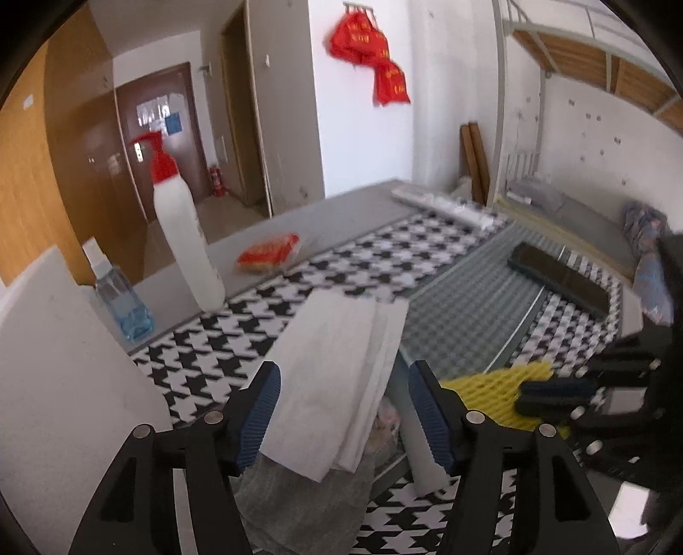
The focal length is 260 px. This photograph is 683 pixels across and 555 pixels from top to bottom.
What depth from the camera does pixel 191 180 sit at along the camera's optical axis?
2.886 m

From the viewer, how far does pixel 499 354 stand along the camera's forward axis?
0.652 ft

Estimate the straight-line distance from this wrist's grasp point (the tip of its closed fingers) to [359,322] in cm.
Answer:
4.2

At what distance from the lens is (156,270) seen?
180.0 centimetres

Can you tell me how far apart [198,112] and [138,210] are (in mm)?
1485

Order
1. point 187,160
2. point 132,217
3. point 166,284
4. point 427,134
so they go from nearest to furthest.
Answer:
point 166,284
point 427,134
point 132,217
point 187,160

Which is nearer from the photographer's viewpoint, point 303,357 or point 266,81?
point 303,357

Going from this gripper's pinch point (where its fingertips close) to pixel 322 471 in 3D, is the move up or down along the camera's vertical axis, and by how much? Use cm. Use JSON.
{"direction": "down", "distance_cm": 5.4}

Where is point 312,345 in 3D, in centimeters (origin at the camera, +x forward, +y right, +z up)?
(15.8, -1.9, -3.0)

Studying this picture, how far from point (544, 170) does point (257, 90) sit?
2.224 m

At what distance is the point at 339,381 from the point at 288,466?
56 mm

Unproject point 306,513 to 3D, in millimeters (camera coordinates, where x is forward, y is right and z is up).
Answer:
(104, -20, -116)

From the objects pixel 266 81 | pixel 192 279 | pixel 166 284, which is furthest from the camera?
pixel 266 81

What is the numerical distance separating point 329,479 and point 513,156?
68.90 inches

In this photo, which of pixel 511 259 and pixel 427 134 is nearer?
pixel 511 259

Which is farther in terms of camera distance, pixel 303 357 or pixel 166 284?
pixel 166 284

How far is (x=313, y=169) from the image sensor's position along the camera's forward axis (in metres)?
1.314

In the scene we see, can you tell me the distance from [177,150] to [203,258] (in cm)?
359.0

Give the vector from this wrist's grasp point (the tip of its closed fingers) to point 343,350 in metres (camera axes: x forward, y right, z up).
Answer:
(0.025, 0.001, 0.003)

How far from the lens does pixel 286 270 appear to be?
1.016ft

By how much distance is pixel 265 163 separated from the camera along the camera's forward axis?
5.780 ft

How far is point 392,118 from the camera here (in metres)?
1.295

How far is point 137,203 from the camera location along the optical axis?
92.30 inches

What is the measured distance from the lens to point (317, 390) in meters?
0.140

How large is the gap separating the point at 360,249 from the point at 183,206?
0.218 meters

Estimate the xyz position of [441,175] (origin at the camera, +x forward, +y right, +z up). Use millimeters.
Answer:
(1833, 780, 963)

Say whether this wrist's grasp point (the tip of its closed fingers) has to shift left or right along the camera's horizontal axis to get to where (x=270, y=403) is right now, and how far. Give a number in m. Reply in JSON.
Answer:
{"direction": "left", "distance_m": 0.029}
